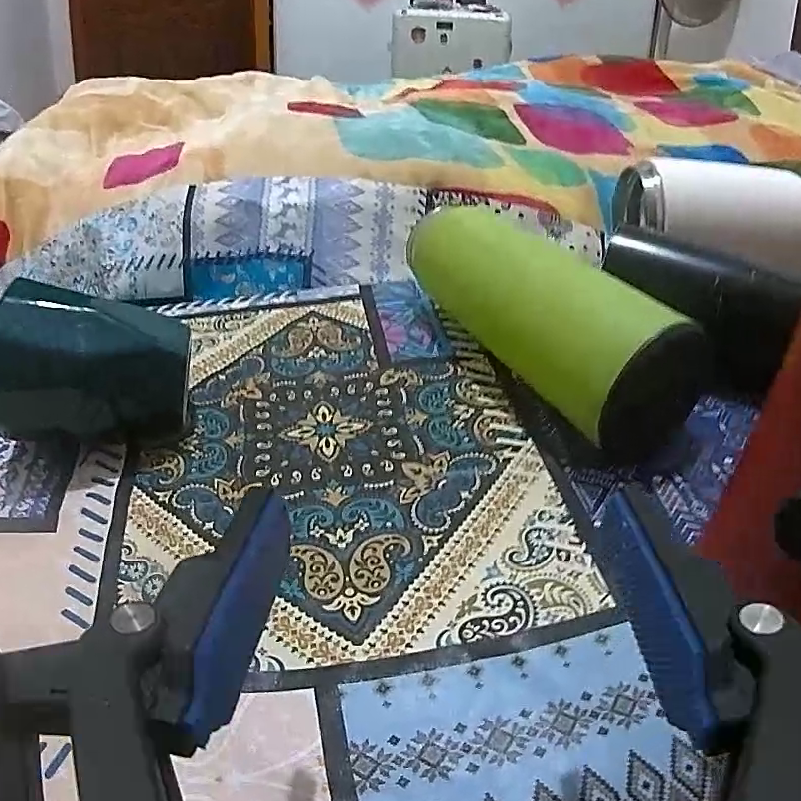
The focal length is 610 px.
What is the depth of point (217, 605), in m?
0.081
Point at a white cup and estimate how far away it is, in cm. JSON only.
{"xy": [727, 203], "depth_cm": 34.3}
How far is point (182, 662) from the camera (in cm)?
6.7
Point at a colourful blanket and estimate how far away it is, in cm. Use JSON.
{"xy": [548, 119], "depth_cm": 81.1}
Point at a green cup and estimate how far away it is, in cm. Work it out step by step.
Location: (548, 321)
Edge pixels: (511, 372), (602, 270)
Size in the image = sqrt((602 - 511)^2 + (372 - 270)^2) = 137 px
Actual size: about 6.0 cm
Depth = focal length * actual size / size in the image = 610 * 6.0 / 137 = 26.7 cm
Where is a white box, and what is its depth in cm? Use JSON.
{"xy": [448, 38], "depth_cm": 162.5}
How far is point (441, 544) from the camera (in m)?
0.211
